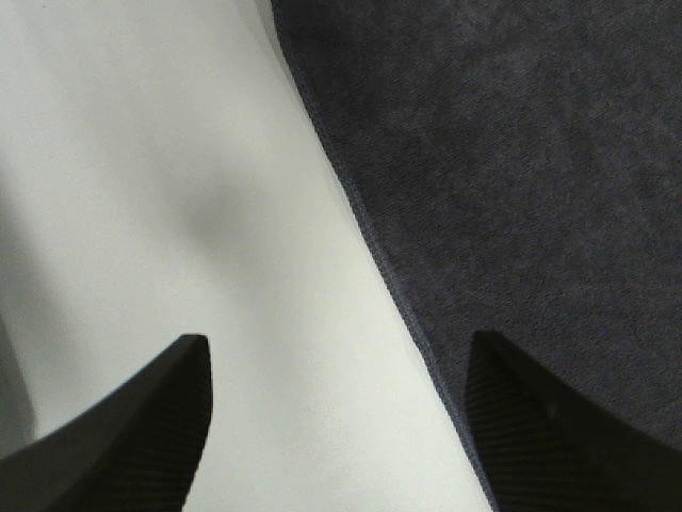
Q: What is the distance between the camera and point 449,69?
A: 25.0 centimeters
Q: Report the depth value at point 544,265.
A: 27.3 centimeters
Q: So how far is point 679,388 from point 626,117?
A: 15.1 centimeters
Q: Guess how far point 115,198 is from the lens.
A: 24.1 centimeters
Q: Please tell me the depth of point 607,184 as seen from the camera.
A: 26.9 centimeters
